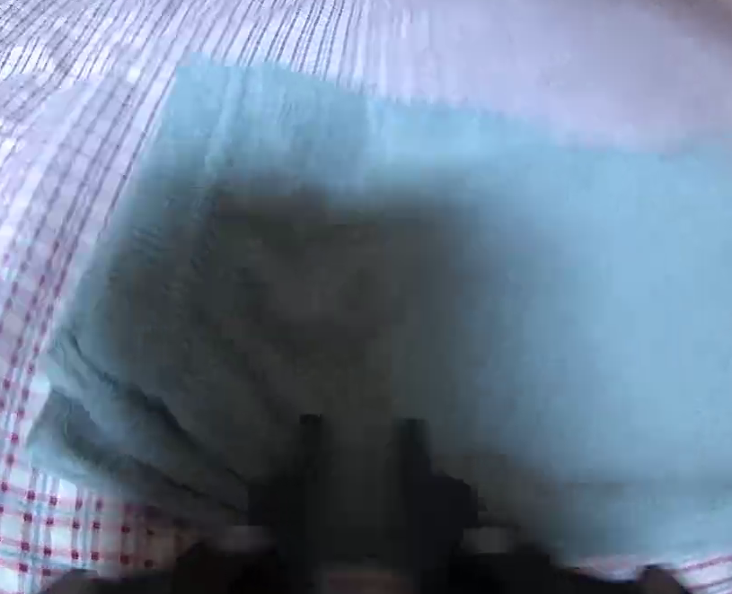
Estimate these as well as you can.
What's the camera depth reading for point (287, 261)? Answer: Seen from the camera, point (287, 261) lies at a depth of 188 millimeters.
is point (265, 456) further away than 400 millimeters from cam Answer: no
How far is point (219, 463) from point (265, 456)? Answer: The estimated distance from point (265, 456) to point (219, 463) is 13 millimeters.
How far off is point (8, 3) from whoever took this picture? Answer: The depth of point (8, 3) is 278 millimeters.
